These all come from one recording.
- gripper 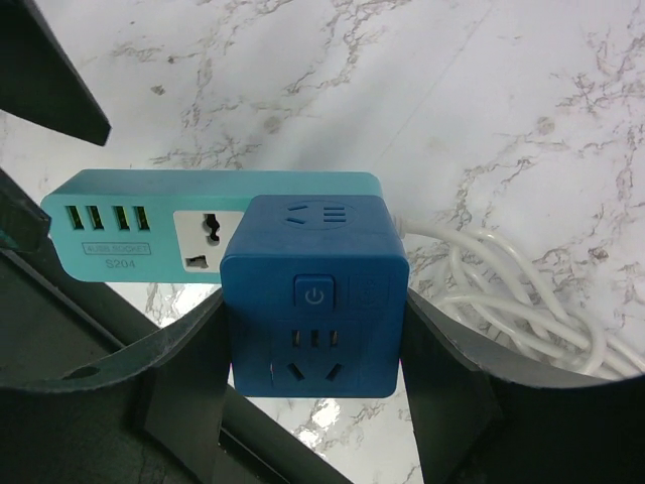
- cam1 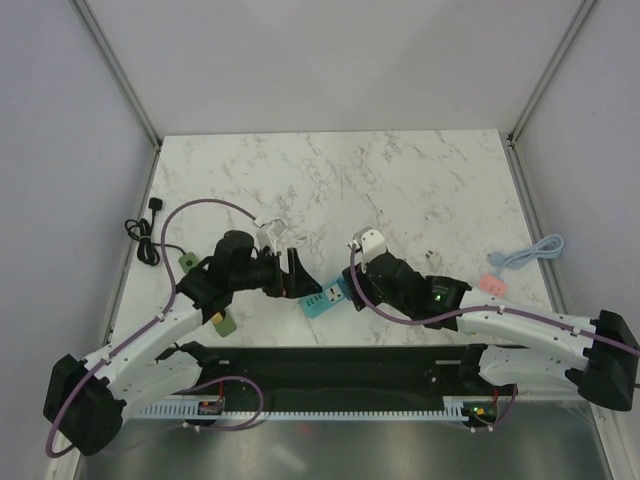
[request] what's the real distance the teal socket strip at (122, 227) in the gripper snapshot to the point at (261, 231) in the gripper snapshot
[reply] The distance is about 3 inches.
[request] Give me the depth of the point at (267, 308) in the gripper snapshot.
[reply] Around 5 inches.
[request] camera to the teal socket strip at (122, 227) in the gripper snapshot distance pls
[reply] Depth: 7 inches.
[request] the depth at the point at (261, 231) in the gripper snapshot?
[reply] It's about 5 inches away.
